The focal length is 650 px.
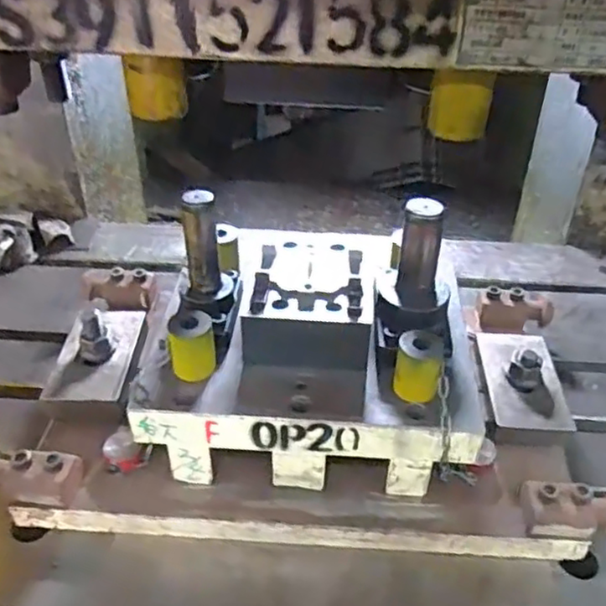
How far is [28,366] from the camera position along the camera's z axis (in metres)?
0.856

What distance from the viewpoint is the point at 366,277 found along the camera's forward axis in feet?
2.199

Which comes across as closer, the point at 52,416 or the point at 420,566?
the point at 420,566

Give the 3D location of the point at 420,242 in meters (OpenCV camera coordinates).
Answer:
(0.116, -0.059, 0.639)

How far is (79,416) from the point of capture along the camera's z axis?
2.396 ft

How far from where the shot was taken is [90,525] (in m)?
0.618

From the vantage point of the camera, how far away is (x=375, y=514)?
62.4cm

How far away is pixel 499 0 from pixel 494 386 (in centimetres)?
45.3

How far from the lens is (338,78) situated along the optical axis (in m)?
2.421

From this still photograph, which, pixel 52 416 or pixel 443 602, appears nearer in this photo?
pixel 443 602

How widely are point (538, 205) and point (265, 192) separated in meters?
0.736

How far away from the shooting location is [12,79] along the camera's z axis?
44.9 cm

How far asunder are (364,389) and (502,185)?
6.498ft

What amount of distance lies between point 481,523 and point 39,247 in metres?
0.820

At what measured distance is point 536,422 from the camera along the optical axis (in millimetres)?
676

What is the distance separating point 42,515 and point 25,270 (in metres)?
0.530

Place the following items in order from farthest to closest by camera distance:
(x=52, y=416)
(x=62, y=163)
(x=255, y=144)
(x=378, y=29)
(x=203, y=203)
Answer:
(x=255, y=144) → (x=62, y=163) → (x=52, y=416) → (x=203, y=203) → (x=378, y=29)

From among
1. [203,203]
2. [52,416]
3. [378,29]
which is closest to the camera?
[378,29]

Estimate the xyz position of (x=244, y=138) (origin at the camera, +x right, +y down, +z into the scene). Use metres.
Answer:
(-0.235, -0.658, 2.645)

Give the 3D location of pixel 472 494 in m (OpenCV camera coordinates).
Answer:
(0.172, 0.195, 0.645)

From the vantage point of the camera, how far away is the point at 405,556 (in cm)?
60.3

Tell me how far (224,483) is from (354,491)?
131 millimetres

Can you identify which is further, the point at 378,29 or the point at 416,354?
the point at 416,354
